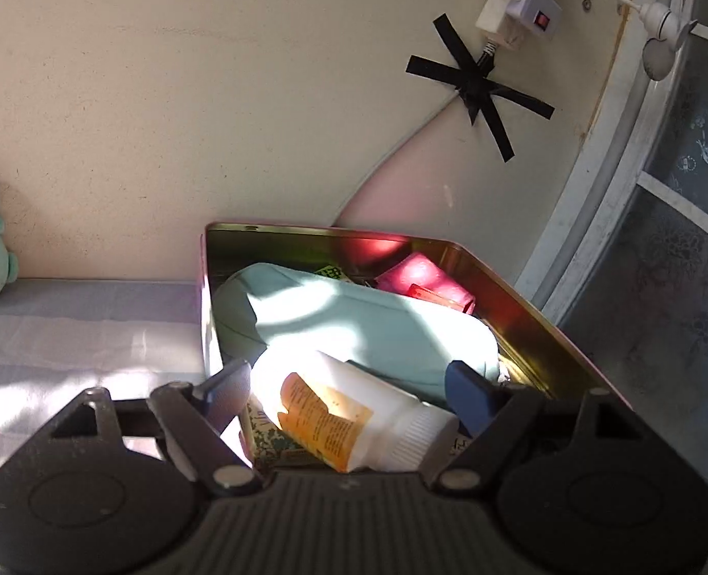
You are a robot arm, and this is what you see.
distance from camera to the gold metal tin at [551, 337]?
roughly 33.7 cm
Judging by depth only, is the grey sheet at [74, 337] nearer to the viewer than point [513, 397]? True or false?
false
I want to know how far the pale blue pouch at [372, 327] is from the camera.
roughly 28.4 cm
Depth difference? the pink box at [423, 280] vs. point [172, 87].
roughly 15.8 cm
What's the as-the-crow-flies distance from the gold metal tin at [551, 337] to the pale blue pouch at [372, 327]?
roughly 18.9 cm
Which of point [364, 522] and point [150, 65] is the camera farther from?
point [150, 65]
